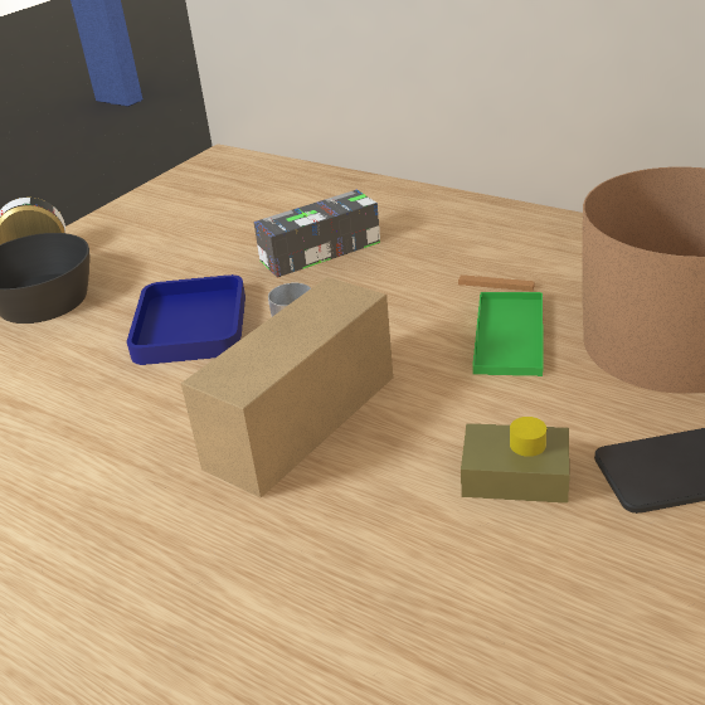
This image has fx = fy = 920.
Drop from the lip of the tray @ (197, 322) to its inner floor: 1.6 cm
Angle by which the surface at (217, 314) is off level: 0°
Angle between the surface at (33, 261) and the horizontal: 72°
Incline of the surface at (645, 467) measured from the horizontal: 0°
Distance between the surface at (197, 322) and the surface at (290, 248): 14.9 cm
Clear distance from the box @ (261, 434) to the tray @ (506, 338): 7.8 cm
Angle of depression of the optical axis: 34°
